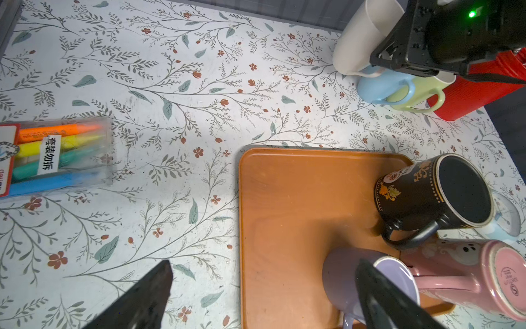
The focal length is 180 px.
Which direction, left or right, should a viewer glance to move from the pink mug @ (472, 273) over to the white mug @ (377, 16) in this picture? Left.
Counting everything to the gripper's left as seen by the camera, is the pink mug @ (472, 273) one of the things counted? No.
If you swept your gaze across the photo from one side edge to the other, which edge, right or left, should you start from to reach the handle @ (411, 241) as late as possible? Left.
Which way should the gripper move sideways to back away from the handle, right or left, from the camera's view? Left.
